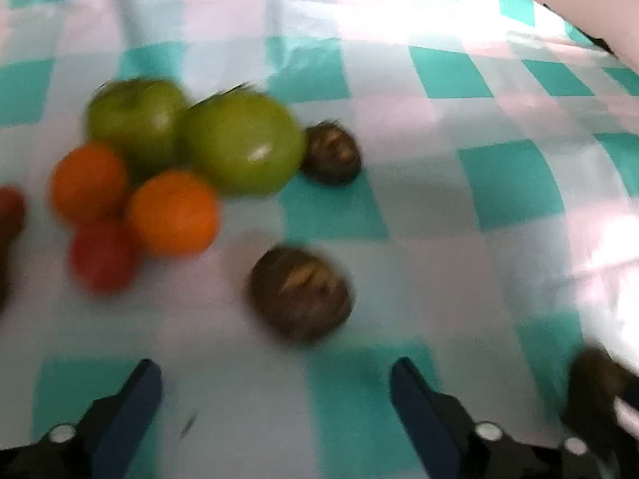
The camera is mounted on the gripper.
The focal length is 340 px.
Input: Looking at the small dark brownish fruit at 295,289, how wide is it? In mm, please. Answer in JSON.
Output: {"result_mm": 40}
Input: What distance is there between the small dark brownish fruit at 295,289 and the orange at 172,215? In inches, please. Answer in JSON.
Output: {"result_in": 2.3}
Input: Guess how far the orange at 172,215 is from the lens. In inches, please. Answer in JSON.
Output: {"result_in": 5.3}
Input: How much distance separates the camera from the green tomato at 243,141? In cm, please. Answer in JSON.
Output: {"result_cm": 14.1}
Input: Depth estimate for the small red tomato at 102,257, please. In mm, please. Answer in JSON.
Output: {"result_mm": 126}
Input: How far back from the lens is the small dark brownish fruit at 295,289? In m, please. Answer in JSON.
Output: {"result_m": 0.122}
